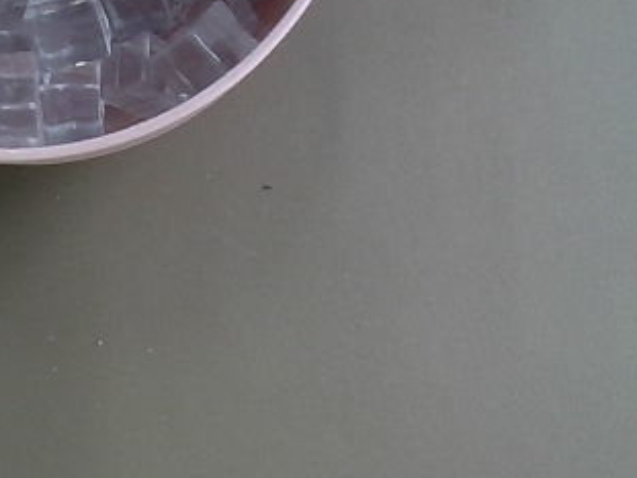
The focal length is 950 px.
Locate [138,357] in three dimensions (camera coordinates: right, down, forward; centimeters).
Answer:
(-6.6, 4.3, 34.0)

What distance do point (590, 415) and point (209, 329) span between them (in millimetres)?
142

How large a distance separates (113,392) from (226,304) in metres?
0.053

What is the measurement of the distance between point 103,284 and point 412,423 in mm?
124

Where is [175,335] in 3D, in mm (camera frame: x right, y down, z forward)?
(-52, 35, 343)

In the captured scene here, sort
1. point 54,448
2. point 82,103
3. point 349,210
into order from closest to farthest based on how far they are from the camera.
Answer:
point 82,103 < point 54,448 < point 349,210

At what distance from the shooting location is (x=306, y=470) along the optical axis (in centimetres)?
34.2

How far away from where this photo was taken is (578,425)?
0.355 metres

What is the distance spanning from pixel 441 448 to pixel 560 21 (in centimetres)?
16.5

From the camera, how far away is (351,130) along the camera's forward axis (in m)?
0.361

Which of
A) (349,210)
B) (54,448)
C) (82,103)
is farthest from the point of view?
(349,210)

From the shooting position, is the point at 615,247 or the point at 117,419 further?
the point at 615,247

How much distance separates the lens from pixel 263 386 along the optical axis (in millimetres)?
344

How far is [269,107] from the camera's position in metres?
0.359

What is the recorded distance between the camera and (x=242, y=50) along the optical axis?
0.290 metres

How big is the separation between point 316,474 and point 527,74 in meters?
0.168

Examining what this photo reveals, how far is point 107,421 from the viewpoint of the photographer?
336 millimetres

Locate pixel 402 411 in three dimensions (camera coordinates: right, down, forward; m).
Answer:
(0.030, 0.063, 0.349)

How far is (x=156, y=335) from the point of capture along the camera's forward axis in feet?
1.123

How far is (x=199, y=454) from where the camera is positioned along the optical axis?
0.338 metres

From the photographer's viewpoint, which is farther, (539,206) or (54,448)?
(539,206)

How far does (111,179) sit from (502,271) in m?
0.148

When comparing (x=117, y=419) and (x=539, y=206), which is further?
(x=539, y=206)
